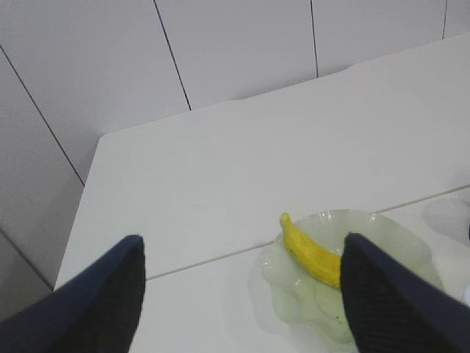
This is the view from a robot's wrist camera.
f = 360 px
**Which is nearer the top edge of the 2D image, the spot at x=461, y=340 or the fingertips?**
The fingertips are nearer the top of the 2D image than the spot at x=461, y=340.

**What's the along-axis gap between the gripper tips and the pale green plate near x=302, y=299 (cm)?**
In the pointing direction, the distance still to close between the jaws and the pale green plate is 30.1 cm.

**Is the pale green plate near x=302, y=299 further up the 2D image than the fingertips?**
No.

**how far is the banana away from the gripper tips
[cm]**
The gap from the gripper tips to the banana is around 42.0 cm.

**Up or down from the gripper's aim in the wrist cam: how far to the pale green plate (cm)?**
In the gripper's frame, the pale green plate sits relative to its pointing line, up or down, at 28.2 cm down.

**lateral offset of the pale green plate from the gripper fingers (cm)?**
Taken left-right from the claw, the pale green plate is located 8.8 cm to the right.

